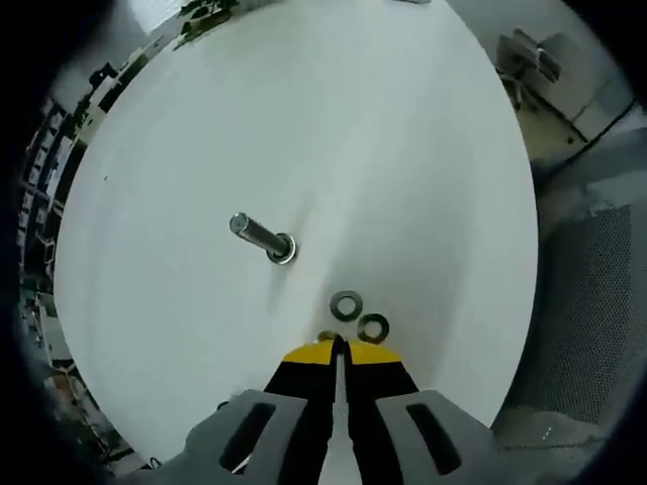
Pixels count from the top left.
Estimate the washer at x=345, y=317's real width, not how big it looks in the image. 0.020 meters wide.
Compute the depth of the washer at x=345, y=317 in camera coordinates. Maybe 0.127 meters.
